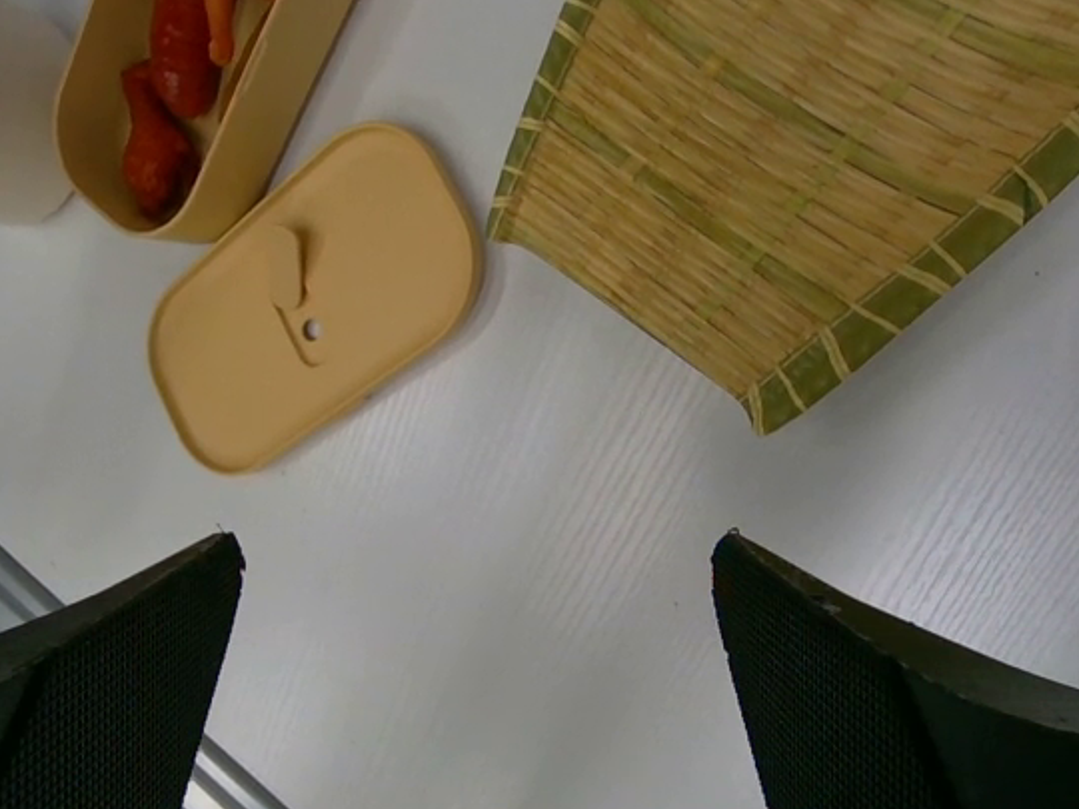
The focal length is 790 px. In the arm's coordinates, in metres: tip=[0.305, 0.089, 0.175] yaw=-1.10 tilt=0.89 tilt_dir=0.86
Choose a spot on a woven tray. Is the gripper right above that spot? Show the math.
Woven tray: pixel (768, 150)
Where the gripper would land: (660, 470)
Gap right in the picture ≈ 0.038 m
Gap up in the picture ≈ 0.110 m
Picture right, in the arm's axes = (cos(yaw), sin(yaw)) = (cos(-1.10), sin(-1.10)) = (0.454, -0.891)
Picture up, in the arm's axes = (-sin(yaw), cos(yaw)) = (0.891, 0.454)
Move = gap right × picture right + gap up × picture up = 0.038 × (0.454, -0.891) + 0.110 × (0.891, 0.454) = (0.115, 0.016) m
New position = tip + move = (0.305, 0.089) + (0.115, 0.016) = (0.420, 0.105) m
Length of the move = √(0.115² + 0.016²) = 0.116 m
Lined up (within 0.02 m)? 0.116 ≥ 0.02, so no
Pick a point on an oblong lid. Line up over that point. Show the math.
Oblong lid: pixel (352, 270)
Where the gripper would land: (660, 470)
Gap right in the picture ≈ -0.136 m
Gap up in the picture ≈ 0.081 m
Picture right, in the arm's axes = (cos(yaw), sin(yaw)) = (cos(-1.10), sin(-1.10)) = (0.454, -0.891)
Picture up, in the arm's axes = (-sin(yaw), cos(yaw)) = (0.891, 0.454)
Move = gap right × picture right + gap up × picture up = -0.136 × (0.454, -0.891) + 0.081 × (0.891, 0.454) = (0.010, 0.158) m
New position = tip + move = (0.305, 0.089) + (0.010, 0.158) = (0.315, 0.247) m
Length of the move = √(0.010² + 0.158²) = 0.158 m
Already lined up (within 0.02 m)? 0.158 ≥ 0.02, so no
